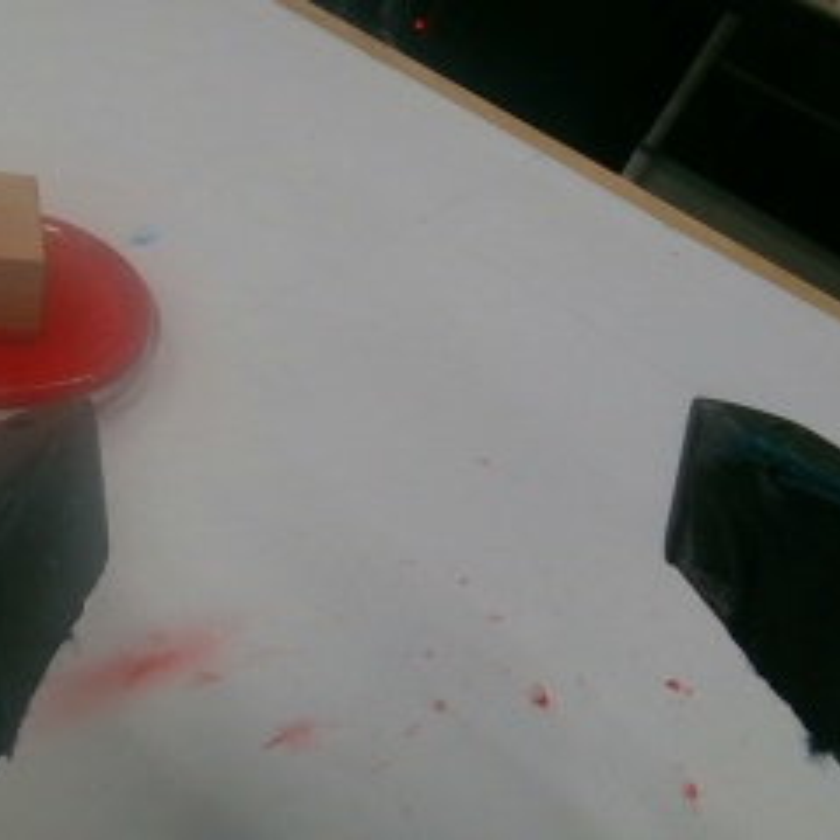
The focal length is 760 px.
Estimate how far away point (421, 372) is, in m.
0.24
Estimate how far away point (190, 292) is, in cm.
23.6
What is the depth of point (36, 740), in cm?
13.2
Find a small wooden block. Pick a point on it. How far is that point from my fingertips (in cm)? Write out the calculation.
Where the fingertips would meet: at (388, 464), depth ~ 11.2 cm
Small wooden block: at (5, 285), depth ~ 16.7 cm
Forward = object depth - fingertip depth = 16.7 - 11.2 = 5.5 cm
Right of the fingertips ~ -8.0 cm
Down from the fingertips ~ -3.6 cm
Straight-line distance = sqrt(forward**2 + right**2 + down**2) = sqrt(5.5**2 + (-8.0)**2 + (-3.6)**2) = 10.4 cm
